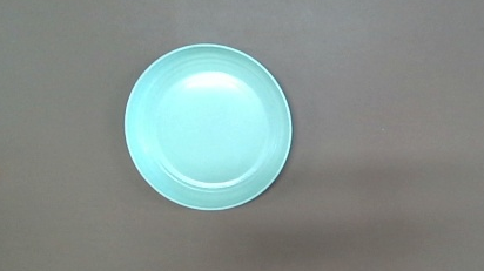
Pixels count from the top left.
**Question:** will need to grip the green plate, how wide is it
[centimetres]
**Answer:** Maybe 20.0 centimetres.

